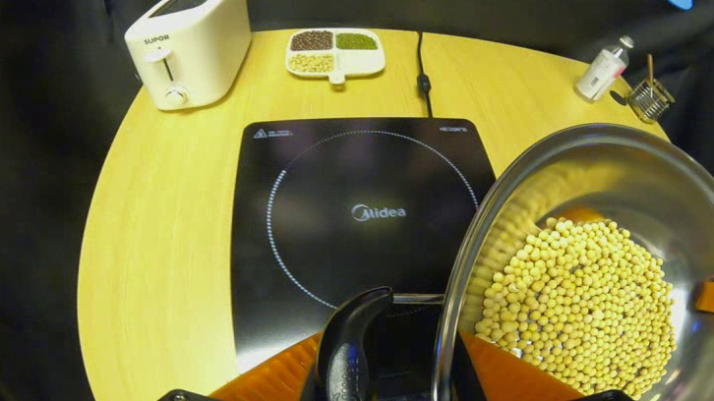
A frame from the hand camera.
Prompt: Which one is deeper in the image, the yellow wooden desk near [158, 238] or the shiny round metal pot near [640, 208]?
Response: yellow wooden desk

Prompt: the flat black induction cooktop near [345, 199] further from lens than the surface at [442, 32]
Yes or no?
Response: No

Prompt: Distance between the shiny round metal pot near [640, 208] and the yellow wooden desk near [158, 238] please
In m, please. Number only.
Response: 0.452

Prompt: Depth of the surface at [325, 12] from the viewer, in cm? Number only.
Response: 46.4

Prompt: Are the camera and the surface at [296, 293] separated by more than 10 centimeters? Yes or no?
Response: Yes

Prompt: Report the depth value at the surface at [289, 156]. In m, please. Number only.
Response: 0.299

